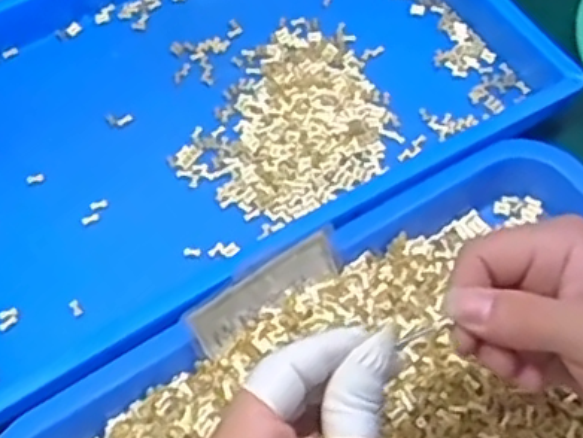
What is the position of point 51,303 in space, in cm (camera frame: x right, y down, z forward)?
(-14.5, 4.9, 52.0)

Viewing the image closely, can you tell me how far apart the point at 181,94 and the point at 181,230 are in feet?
0.352

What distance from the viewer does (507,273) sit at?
1.203 ft

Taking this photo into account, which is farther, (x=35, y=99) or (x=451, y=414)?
(x=35, y=99)

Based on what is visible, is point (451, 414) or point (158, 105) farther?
point (158, 105)

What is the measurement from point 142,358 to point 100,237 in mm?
106

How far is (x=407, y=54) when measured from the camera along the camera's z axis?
0.586 meters

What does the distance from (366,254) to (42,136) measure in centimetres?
24.6

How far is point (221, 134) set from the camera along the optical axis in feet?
1.856

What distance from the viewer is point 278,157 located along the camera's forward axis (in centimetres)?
55.2

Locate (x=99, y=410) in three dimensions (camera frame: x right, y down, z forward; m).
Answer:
(-0.106, 0.104, 0.480)

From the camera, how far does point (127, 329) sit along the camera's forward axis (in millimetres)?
501

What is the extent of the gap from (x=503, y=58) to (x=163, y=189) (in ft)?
0.827

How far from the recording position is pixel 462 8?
594 millimetres

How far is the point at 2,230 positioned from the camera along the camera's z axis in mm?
548

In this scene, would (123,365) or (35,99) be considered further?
(35,99)

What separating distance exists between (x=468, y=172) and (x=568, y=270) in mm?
169

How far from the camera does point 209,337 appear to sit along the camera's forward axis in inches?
18.89

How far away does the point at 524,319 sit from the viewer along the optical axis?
34.6 centimetres

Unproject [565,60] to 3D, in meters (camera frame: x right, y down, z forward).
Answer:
(0.176, -0.101, 0.519)

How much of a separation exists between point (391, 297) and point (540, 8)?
323mm
